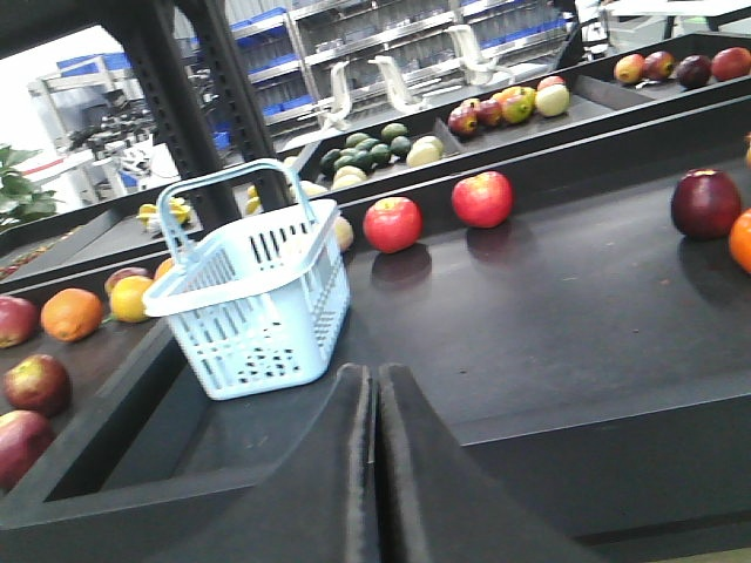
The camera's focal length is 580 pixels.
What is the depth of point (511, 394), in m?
0.552
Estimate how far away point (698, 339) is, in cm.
54.6
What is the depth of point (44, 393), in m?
0.775
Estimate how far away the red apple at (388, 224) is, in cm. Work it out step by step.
Real span ≈ 9.9 cm
Opposite edges: (363, 224), (421, 224)
Apparent span = 421 - 363 = 58 px
Distance = focal length · real span / apparent span = 580 · 9.9 / 58 = 99.0 cm
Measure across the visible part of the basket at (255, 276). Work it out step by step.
Real span ≈ 26.5 cm
Opposite edges: (143, 297), (341, 261)
Apparent span = √((341 - 143)² + (297 - 261)²) = 201 px
